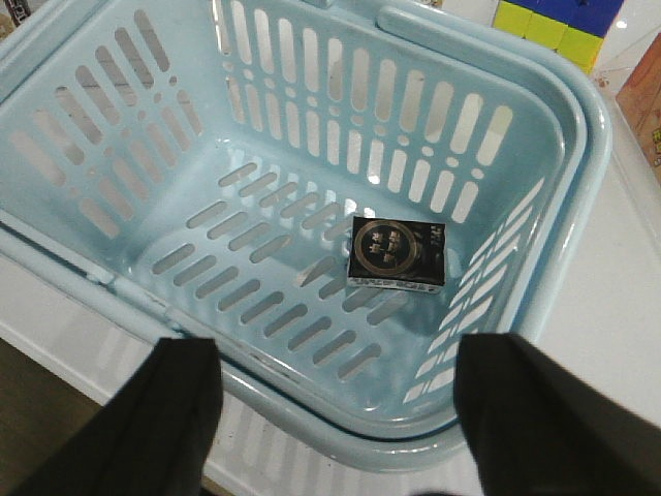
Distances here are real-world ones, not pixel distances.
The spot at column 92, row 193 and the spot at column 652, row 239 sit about 443 mm from each other.
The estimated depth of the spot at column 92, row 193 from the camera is 369 mm.
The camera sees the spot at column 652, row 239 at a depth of 425 mm.
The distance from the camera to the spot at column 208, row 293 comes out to 411 mm.
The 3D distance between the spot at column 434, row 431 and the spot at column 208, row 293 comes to 259 mm.
